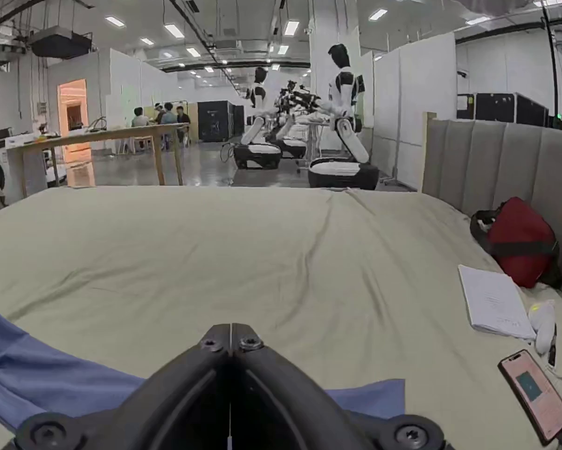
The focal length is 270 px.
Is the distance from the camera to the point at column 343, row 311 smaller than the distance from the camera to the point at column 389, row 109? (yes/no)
Yes
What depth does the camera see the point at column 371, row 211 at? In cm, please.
Approximately 88.5 cm
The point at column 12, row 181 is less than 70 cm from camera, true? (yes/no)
No
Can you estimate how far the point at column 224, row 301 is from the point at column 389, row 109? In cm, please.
Approximately 371.3 cm
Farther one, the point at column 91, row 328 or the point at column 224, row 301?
The point at column 224, row 301
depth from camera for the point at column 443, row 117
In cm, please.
Approximately 228.7 cm
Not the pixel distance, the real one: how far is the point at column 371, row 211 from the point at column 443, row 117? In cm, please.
Approximately 222.0 cm
